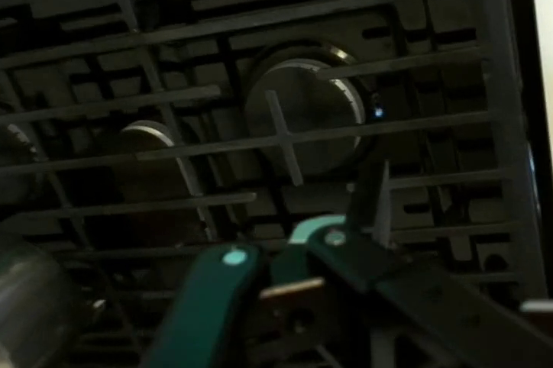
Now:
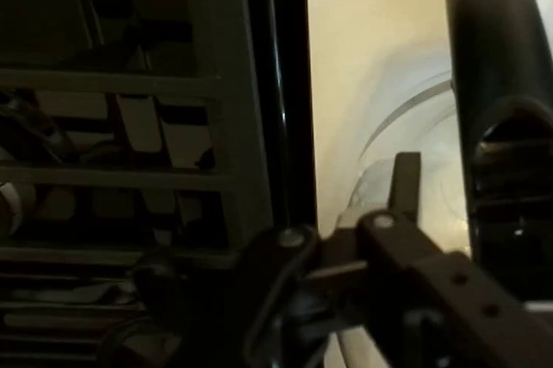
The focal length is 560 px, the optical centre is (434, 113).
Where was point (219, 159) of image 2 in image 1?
[517, 264]
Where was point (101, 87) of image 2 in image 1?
[459, 234]
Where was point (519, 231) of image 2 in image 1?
out of view
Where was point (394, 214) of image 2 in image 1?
on the gripper
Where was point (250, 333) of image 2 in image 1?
on the gripper
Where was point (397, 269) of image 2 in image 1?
on the gripper
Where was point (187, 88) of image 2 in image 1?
[501, 229]
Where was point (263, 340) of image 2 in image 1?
on the gripper
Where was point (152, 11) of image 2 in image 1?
[469, 188]
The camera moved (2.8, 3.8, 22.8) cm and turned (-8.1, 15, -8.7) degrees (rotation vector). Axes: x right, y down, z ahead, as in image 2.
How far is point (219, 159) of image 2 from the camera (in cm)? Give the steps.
Match in image 1: (517, 264)
Lens distortion: small
Without the rotation = (517, 264) rotated by (8.1, -15, 8.7) degrees = (352, 181)
Shift in x = 352 - 219 = 133 px
Pixels from centre = 352 - 434 = -82 px
Depth = (focal length * move right - pixels from centre * move ahead) / shift = (560 * 2.8 - (-82) * 22.8) / 133 = (1568 - (-1869.6)) / 133 = 3437.6 / 133 = 25.8 cm
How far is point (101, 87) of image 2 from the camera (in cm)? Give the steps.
Match in image 1: (459, 234)
Lens distortion: small
Without the rotation = (459, 234) rotated by (8.1, -15, 8.7) degrees = (299, 146)
Shift in x = 299 - 101 = 198 px
Pixels from centre = 299 - 434 = -135 px
Depth = (focal length * move right - pixels from centre * move ahead) / shift = (560 * 2.8 - (-135) * 22.8) / 198 = (1568 - (-3078)) / 198 = 4646 / 198 = 23.5 cm
